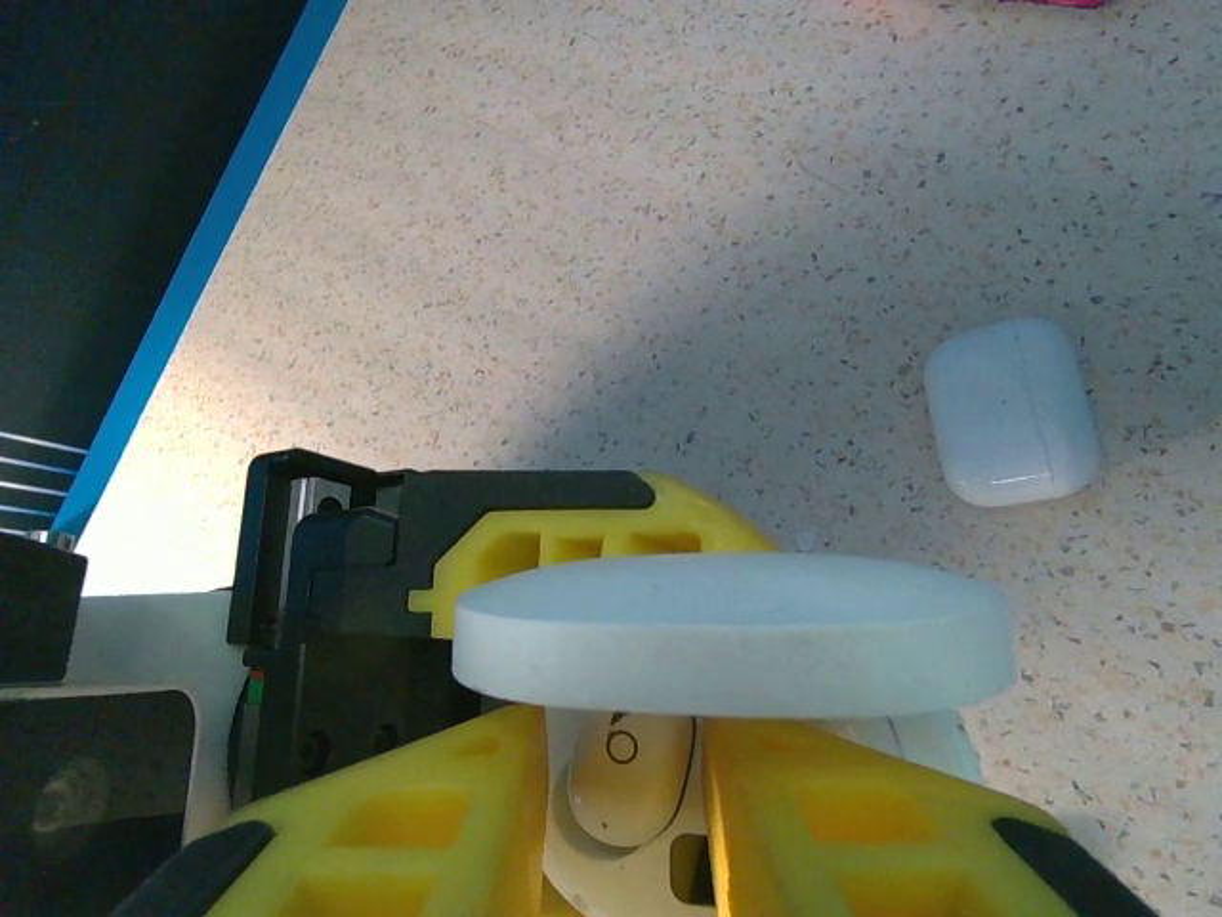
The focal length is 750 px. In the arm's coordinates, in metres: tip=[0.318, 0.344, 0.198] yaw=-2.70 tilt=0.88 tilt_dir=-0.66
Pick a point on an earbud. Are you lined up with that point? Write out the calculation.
Earbud: at (615, 780)
Where the gripper would land if lowered straight down: (632, 743)
Gap right in the image ≈ -0.002 m
Gap up in the image ≈ -0.005 m
Image right, in the arm's axes = (cos(yaw), sin(yaw)) = (cos(-2.70), sin(-2.70)) = (-0.904, -0.427)
Image up, in the arm's axes = (-sin(yaw), cos(yaw)) = (0.427, -0.904)
Move = gap right * image right + gap up * image up = -0.002 * (-0.904, -0.427) + (-0.005) * (0.427, -0.904) = (0.000, 0.005) m
Target = tip + move = (0.318, 0.344) + (0.000, 0.005) = (0.318, 0.349) m
Distance to move = sqrt(0.000^2 + 0.005^2) = 0.005 m
Lined up (within 0.02 m)? 0.005 < 0.02, so yes
